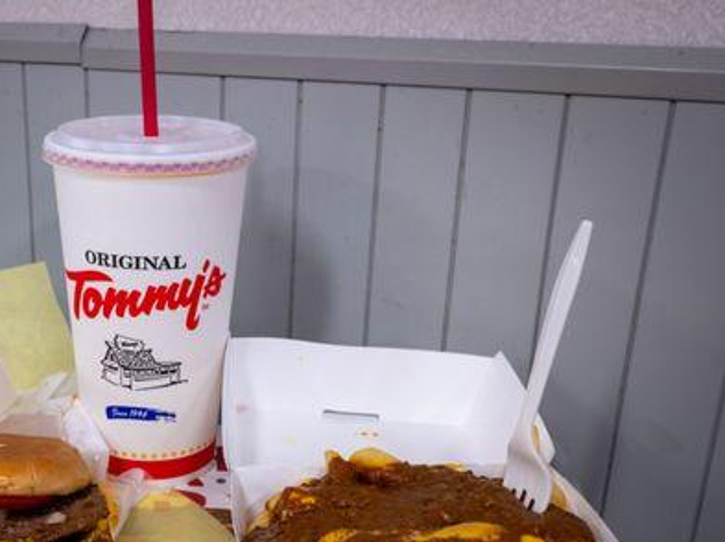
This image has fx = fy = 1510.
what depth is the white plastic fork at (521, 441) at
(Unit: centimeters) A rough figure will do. 71cm
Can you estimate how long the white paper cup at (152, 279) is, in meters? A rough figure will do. 0.18m
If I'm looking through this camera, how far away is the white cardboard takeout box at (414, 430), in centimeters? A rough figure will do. 80cm
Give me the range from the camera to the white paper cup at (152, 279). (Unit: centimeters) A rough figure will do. 74cm
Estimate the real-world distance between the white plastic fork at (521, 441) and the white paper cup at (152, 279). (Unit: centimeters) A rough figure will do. 19cm
